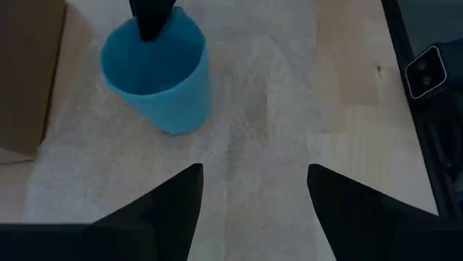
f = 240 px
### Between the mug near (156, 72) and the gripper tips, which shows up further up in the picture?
The mug near (156, 72).

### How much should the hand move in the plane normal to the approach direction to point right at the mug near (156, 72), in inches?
Left 3.7 inches, then up 1.2 inches.

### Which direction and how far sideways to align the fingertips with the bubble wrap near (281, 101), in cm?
Right 4.5 centimeters.

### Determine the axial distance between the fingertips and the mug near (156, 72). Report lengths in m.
0.164 meters.

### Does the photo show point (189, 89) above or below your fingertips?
Above.

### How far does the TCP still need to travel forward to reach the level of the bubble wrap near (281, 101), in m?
0.172 meters.

